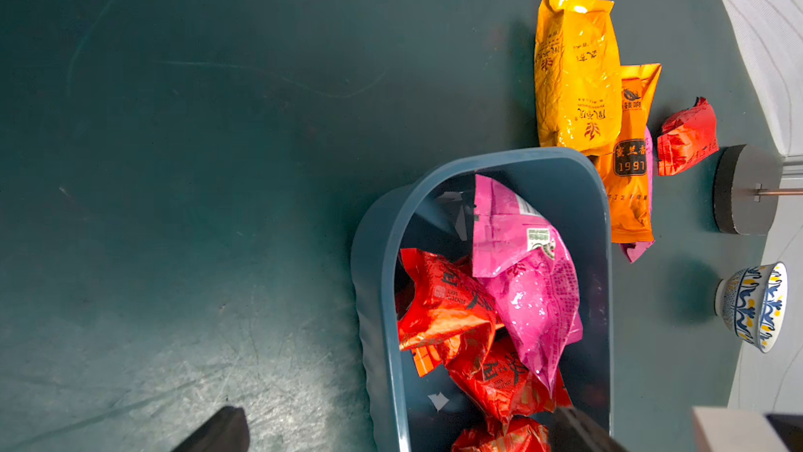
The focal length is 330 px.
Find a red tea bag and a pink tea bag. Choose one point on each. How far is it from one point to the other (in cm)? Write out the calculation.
Red tea bag: pixel (687, 142), depth ≈ 33.0 cm
Pink tea bag: pixel (524, 268), depth ≈ 18.0 cm
Offset in the image plane ≈ 24.5 cm
Depth offset = 33.0 − 18.0 = 15.0 cm
Distance = √(offset in the image plane² + depth offset²) = √(24.5² + 15.0²) = 28.7 cm
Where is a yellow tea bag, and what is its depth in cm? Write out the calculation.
Location: (576, 43)
Edges: (534, 72), (619, 71)
Size in the image = √((619 − 534)² + (72 − 71)²) = 85 px
Physical size ≈ 6.0 cm
Distance = focal length × physical size / size in the image = 330 × 6.0 / 85 = 23.3 cm
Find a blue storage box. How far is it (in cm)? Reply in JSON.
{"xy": [550, 174], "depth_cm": 19.5}
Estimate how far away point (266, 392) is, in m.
0.171
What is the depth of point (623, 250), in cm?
33.0
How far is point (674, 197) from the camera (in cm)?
38.5
